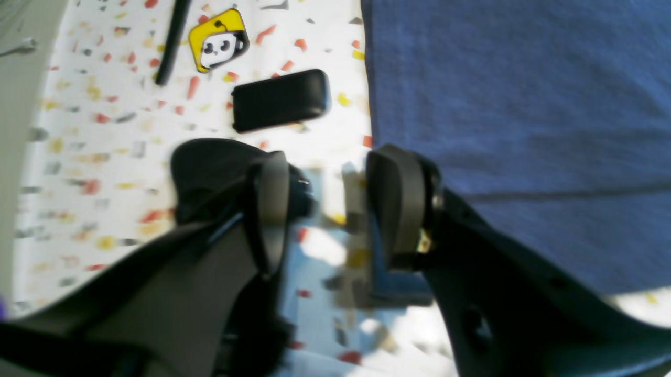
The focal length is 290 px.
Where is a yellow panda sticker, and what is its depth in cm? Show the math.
Location: (217, 40)
Endpoints: (193, 53), (244, 27)
Span in the image = sqrt((244 - 193)^2 + (53 - 27)^2) = 57 px
True span ≈ 5.0 cm
Distance = focal length * true span / span in the image = 290 * 5.0 / 57 = 25.4 cm
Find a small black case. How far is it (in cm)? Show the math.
Location: (280, 99)
Endpoints: (233, 110), (329, 91)
Span in the image = sqrt((329 - 233)^2 + (110 - 91)^2) = 98 px
True span ≈ 7.5 cm
Distance = focal length * true span / span in the image = 290 * 7.5 / 98 = 22.2 cm
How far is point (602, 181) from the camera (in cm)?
14.9
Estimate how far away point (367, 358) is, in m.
0.161
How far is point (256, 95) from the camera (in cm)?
21.3
